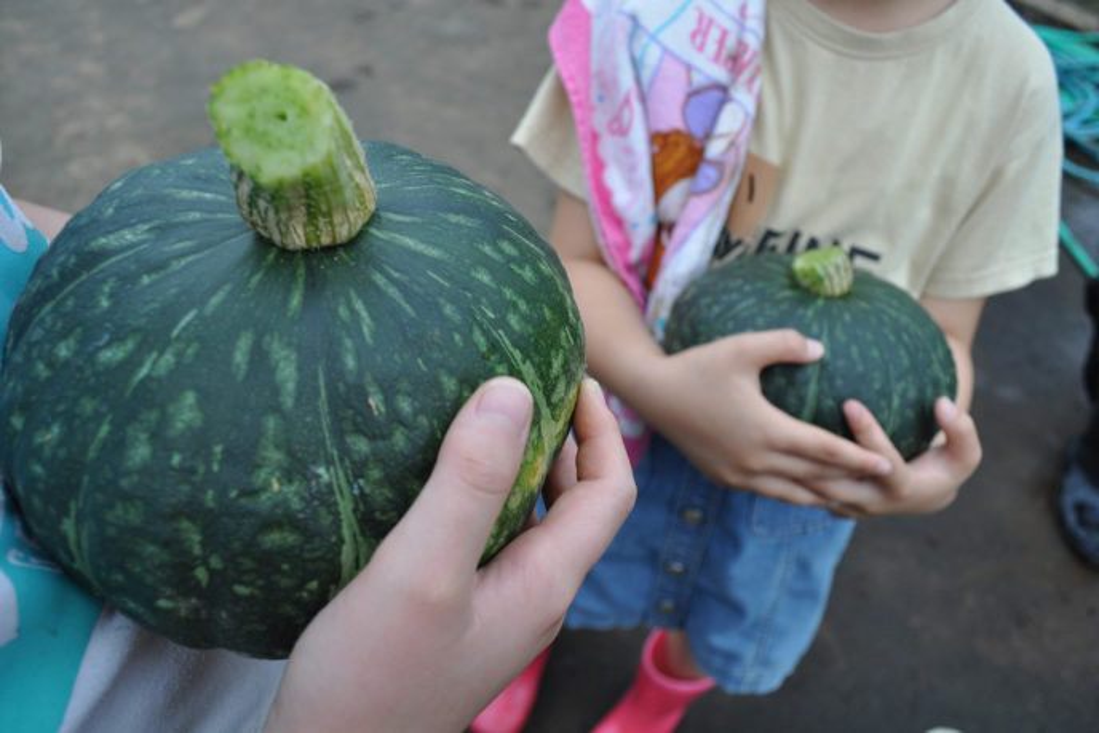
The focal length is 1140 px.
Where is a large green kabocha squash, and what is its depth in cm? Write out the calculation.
Location: (847, 328)
Endpoints: (697, 280), (952, 395)
Size in the image = sqrt((952 - 697)**2 + (395 - 280)**2) = 280 px
True size ~ 14.5 cm
Distance from the camera = focal length * true size / size in the image = 1140 * 14.5 / 280 = 59.0 cm
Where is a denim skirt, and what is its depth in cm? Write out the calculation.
Location: (716, 574)
Endpoints: (614, 542), (825, 606)
Size in the image = sqrt((825 - 614)**2 + (606 - 542)**2) = 220 px
True size ~ 14.0 cm
Distance from the camera = focal length * true size / size in the image = 1140 * 14.0 / 220 = 72.5 cm
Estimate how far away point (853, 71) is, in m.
0.609
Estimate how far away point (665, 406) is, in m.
0.598
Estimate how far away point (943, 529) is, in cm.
98.2
